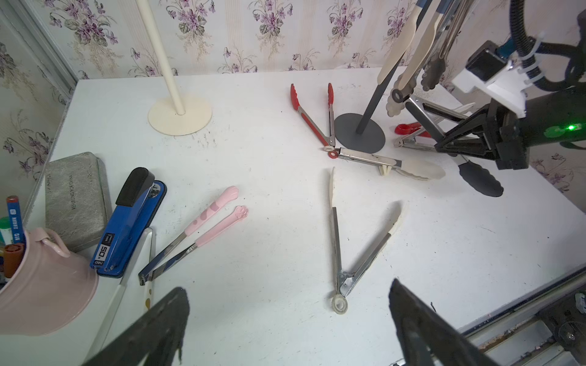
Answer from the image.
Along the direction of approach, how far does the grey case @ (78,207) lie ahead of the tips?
19.6 centimetres
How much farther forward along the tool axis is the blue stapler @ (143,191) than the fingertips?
22.4 centimetres
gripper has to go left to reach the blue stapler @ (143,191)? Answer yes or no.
yes
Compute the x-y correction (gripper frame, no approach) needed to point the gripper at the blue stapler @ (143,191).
left by 23.3 centimetres, down by 7.5 centimetres
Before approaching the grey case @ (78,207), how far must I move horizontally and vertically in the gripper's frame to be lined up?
left by 31.8 centimetres, down by 8.6 centimetres
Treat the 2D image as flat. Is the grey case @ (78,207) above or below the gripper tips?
above
